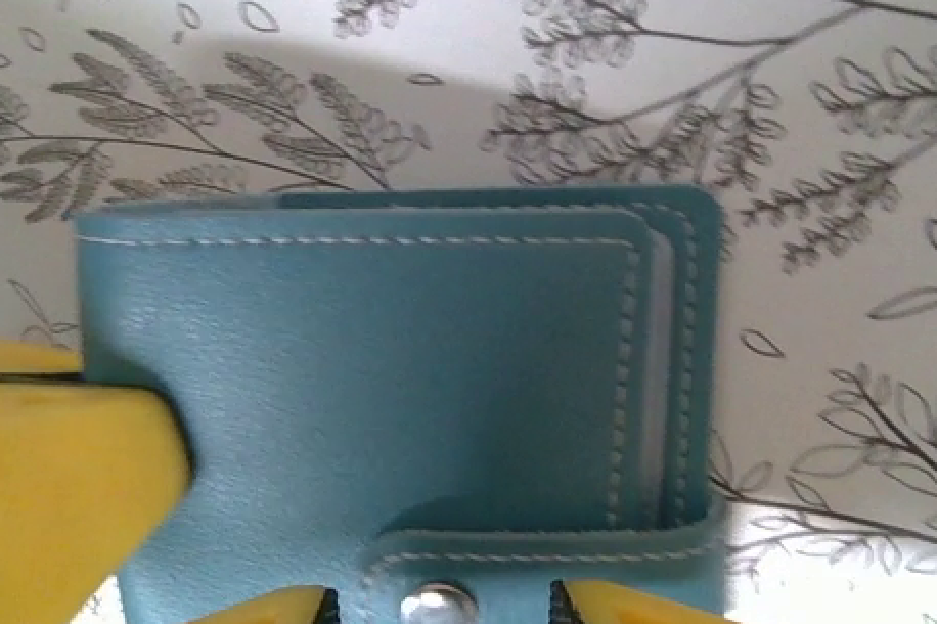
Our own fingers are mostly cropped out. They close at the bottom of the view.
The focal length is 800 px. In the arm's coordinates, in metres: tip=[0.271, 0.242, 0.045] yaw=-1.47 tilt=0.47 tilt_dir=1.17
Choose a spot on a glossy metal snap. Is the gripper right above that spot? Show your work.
Glossy metal snap: pixel (436, 612)
Spot straight below the gripper: (472, 581)
Error right in the picture ≈ -0.003 m
Error up in the picture ≈ -0.004 m
Picture right, in the arm's axes = (cos(yaw), sin(yaw)) = (cos(-1.47), sin(-1.47)) = (0.101, -0.995)
Picture up, in the arm's axes = (-sin(yaw), cos(yaw)) = (0.995, 0.101)
Move = error right · picture right + error up · picture up = -0.003 · (0.101, -0.995) + (-0.004) · (0.995, 0.101) = (-0.004, 0.003) m
Goal = tip + move = (0.271, 0.242) + (-0.004, 0.003) = (0.267, 0.245) m
Length of the move = √((-0.004)² + 0.003²) = 0.005 m
Lined up (within 0.02 m)? 0.005 < 0.02, so yes
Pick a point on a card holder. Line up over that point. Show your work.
Card holder: pixel (389, 418)
Spot straight below the gripper: (472, 581)
Error right in the picture ≈ -0.012 m
Error up in the picture ≈ 0.020 m
Picture right, in the arm's axes = (cos(yaw), sin(yaw)) = (cos(-1.47), sin(-1.47)) = (0.101, -0.995)
Picture up, in the arm's axes = (-sin(yaw), cos(yaw)) = (0.995, 0.101)
Move = error right · picture right + error up · picture up = -0.012 · (0.101, -0.995) + 0.020 · (0.995, 0.101) = (0.019, 0.014) m
Goal = tip + move = (0.271, 0.242) + (0.019, 0.014) = (0.290, 0.256) m
Length of the move = √(0.019² + 0.014²) = 0.024 m
Lined up already (within 0.02 m)? 0.024 ≥ 0.02, so no
